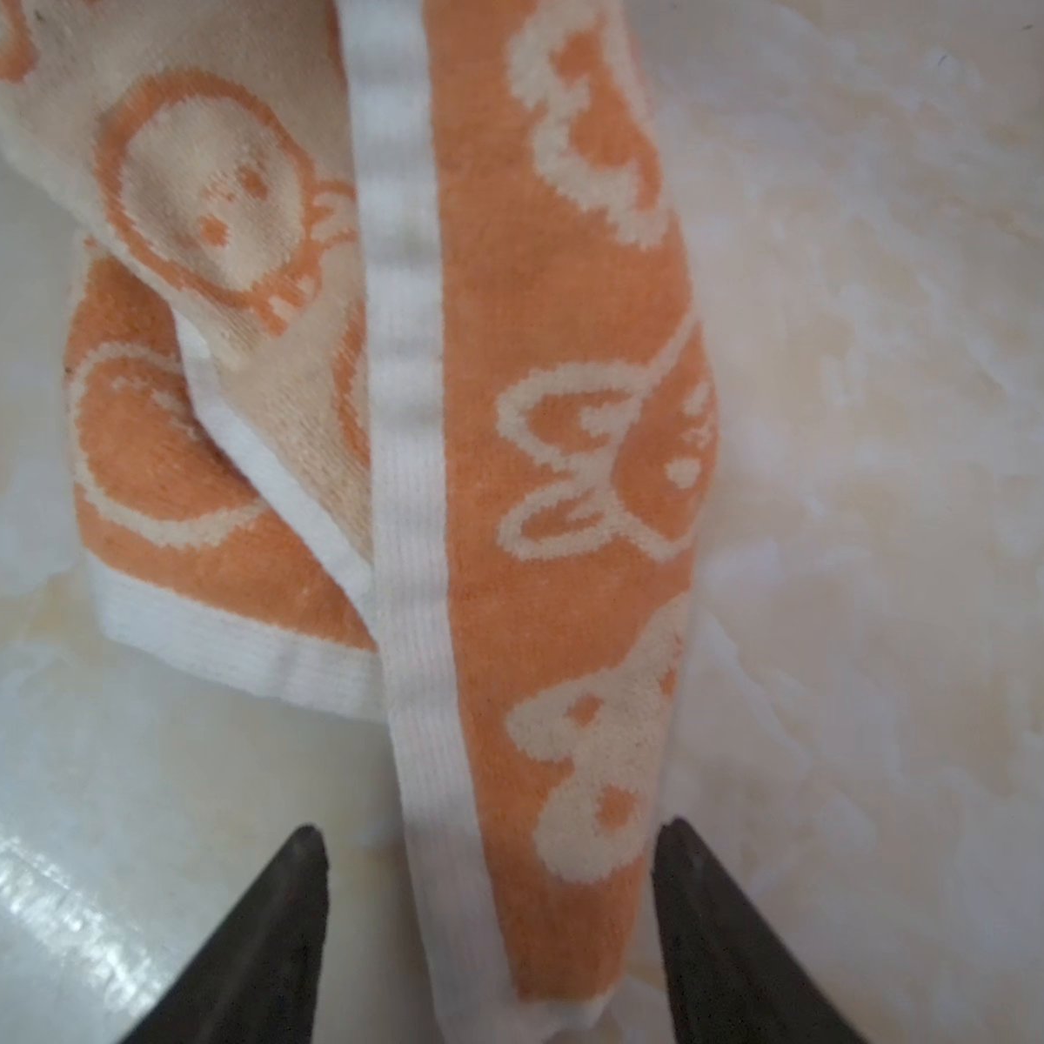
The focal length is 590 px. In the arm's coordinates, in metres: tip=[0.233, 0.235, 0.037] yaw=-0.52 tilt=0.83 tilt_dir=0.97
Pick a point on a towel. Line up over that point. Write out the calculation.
Towel: at (391, 385)
Where the gripper would land: (476, 846)
Offset right in the picture ≈ -0.016 m
Offset up in the picture ≈ 0.067 m
Picture right, in the arm's axes = (cos(yaw), sin(yaw)) = (cos(-0.52), sin(-0.52)) = (0.868, -0.497)
Picture up, in the arm's axes = (-sin(yaw), cos(yaw)) = (0.497, 0.868)
Move = offset right × picture right + offset up × picture up = -0.016 × (0.868, -0.497) + 0.067 × (0.497, 0.868) = (0.019, 0.066) m
New position = tip + move = (0.233, 0.235) + (0.019, 0.066) = (0.252, 0.301) m
Length of the move = √(0.019² + 0.066²) = 0.069 m
Lined up already (within 0.02 m)? 0.069 ≥ 0.02, so no
